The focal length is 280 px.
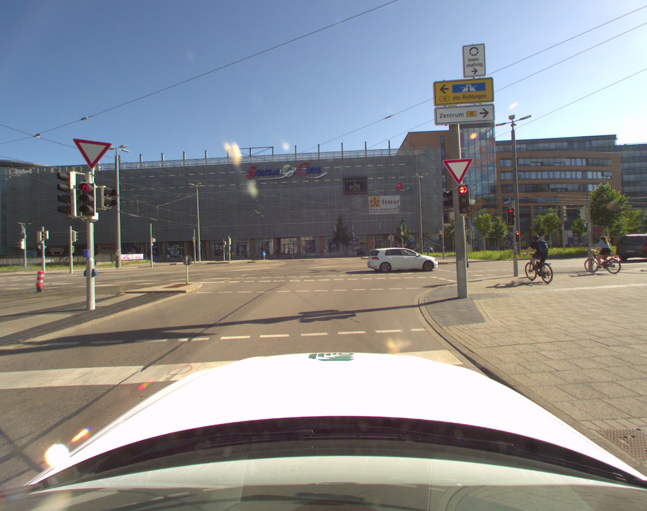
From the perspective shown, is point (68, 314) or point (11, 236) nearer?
point (68, 314)

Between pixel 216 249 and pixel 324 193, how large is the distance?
28217 millimetres

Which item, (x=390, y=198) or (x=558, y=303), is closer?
(x=558, y=303)

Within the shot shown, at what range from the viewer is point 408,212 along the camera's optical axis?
61334mm

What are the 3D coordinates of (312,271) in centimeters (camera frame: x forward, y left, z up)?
(1762, 69, -97)

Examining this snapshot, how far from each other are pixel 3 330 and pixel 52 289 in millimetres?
8483

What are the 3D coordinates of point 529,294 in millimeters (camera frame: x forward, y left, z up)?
(7728, -5757, -1072)

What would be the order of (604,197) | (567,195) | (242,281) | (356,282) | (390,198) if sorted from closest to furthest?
(356,282), (242,281), (604,197), (390,198), (567,195)

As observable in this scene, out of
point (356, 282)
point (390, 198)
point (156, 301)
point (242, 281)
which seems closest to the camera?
point (156, 301)

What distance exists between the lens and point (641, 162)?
71.1 metres

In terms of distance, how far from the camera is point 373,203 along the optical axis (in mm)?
61685

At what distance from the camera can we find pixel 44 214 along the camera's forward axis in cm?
6825

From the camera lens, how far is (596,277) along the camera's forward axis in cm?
1060

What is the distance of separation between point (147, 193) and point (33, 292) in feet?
210

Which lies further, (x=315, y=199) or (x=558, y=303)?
(x=315, y=199)

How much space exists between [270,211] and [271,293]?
56.0 m

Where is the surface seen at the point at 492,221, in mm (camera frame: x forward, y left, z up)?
(42406, -26083, 5164)

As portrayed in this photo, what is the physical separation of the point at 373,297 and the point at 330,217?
54.8 m

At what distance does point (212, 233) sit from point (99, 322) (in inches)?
2456

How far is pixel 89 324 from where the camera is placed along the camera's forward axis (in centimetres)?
586

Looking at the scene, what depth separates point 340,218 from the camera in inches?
2130

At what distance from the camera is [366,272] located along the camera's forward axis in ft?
52.4

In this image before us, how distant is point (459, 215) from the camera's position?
66.4 m
